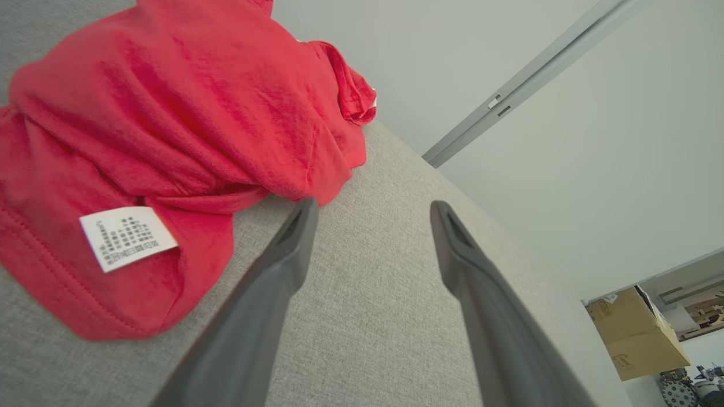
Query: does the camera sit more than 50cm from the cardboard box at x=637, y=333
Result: yes
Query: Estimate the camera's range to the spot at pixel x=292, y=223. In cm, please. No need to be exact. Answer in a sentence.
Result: Relative to the camera, the spot at pixel x=292, y=223 sits at a depth of 9cm.
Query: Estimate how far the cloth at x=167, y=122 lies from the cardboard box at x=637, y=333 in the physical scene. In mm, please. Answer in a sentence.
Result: Measured point to point, the cardboard box at x=637, y=333 and the cloth at x=167, y=122 are 1480mm apart.
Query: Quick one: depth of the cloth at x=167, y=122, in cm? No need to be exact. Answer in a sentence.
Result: From the lens, the cloth at x=167, y=122 is about 13cm away.
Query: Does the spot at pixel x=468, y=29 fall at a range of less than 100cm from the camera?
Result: yes
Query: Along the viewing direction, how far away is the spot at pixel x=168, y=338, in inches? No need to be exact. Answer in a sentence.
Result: The estimated depth of the spot at pixel x=168, y=338 from the camera is 5in.
